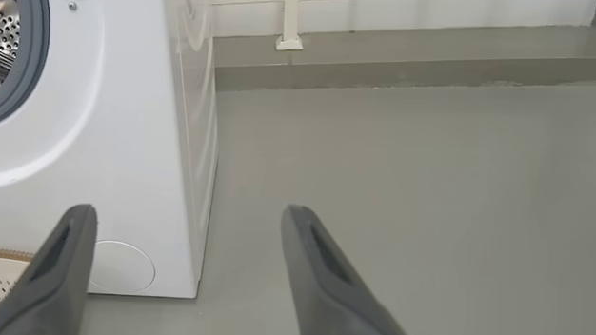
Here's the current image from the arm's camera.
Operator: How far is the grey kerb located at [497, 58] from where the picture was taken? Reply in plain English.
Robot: Depth: 1.255 metres.
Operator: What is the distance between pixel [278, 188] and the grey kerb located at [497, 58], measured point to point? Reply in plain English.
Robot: I'd say 0.685 metres.
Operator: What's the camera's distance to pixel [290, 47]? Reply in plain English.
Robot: The camera is 1.270 metres from pixel [290, 47].
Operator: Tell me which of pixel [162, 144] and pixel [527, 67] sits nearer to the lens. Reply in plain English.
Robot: Pixel [162, 144] is nearer.
